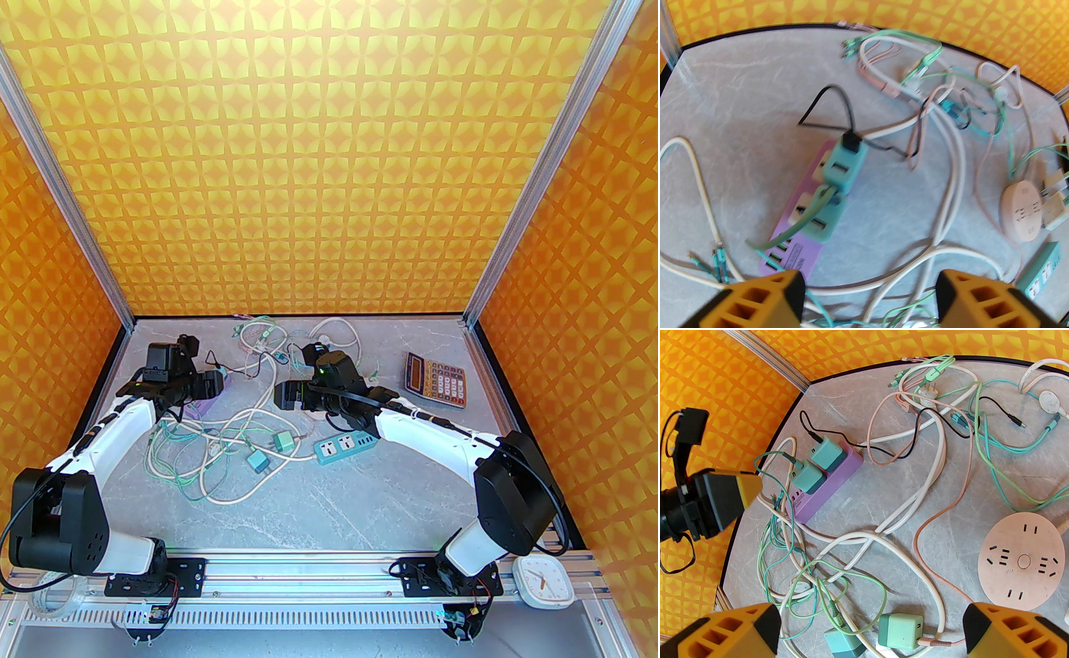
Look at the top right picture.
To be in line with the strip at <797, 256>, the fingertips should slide 6.4 cm to the left.
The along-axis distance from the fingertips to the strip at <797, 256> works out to 8.7 cm.
